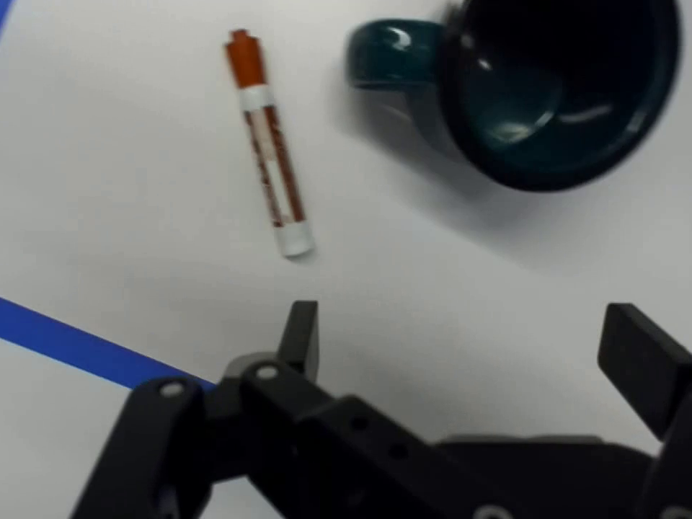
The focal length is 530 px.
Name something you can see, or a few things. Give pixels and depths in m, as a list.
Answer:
- dark mug (542, 162): 0.225 m
- whole marker (272, 155): 0.282 m

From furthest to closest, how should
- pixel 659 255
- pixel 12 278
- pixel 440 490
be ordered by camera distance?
pixel 659 255, pixel 12 278, pixel 440 490

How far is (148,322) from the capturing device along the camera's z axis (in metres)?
0.311

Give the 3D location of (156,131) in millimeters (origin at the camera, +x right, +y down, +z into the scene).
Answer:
(-101, -68, 284)

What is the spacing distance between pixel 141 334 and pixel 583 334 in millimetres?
273

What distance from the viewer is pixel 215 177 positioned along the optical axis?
0.960 ft

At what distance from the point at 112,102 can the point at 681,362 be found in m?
0.275

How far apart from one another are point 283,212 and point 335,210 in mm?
30

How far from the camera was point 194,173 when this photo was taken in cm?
29.1

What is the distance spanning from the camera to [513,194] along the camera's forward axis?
30.8 cm

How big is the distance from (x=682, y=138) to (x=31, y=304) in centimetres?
38.8

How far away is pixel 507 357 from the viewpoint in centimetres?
33.6

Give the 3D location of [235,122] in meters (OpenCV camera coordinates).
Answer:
(-0.059, -0.073, 0.286)

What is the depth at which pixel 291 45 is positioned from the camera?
27.7 centimetres

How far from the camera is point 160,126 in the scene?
28.3 centimetres

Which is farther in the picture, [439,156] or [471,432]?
[471,432]

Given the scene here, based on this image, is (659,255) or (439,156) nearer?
(439,156)

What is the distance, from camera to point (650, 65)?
212 mm
